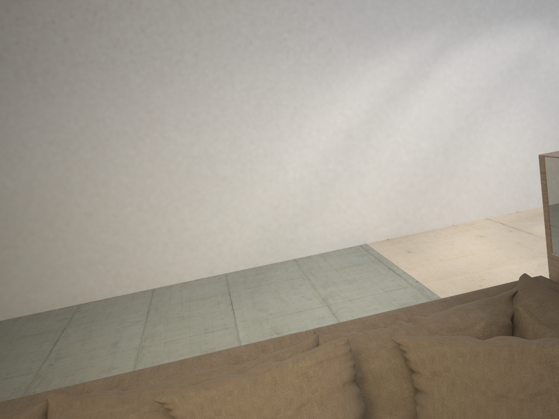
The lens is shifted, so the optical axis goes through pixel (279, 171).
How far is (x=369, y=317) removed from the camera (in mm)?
1448

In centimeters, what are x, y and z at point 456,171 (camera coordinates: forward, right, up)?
(426, 157, 0)

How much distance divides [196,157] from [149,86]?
66 cm

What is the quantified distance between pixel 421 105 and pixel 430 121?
0.17 m

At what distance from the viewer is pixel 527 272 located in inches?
121

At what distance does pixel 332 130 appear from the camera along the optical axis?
159 inches

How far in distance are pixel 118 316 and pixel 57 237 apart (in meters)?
0.84

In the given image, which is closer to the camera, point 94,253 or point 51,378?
point 51,378

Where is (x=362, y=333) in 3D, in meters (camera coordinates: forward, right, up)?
(1.31, 0.23, -0.44)

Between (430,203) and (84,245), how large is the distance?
2916 millimetres

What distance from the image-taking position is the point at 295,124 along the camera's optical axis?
13.0ft

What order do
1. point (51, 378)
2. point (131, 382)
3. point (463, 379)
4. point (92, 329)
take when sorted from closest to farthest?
point (463, 379) → point (131, 382) → point (51, 378) → point (92, 329)

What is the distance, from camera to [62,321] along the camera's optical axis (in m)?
3.52

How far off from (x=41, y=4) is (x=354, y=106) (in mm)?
2523

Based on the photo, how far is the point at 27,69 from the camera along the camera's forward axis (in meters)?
3.58

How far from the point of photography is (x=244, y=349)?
4.50 ft

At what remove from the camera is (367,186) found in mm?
4137

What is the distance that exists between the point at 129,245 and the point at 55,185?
718mm

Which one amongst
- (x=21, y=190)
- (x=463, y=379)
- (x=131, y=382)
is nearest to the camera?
(x=463, y=379)

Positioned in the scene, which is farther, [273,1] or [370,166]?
[370,166]

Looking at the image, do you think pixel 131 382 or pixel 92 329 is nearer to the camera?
pixel 131 382

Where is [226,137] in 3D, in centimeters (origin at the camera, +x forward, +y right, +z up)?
(389, -42, 27)

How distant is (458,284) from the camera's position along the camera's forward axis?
3.07 m
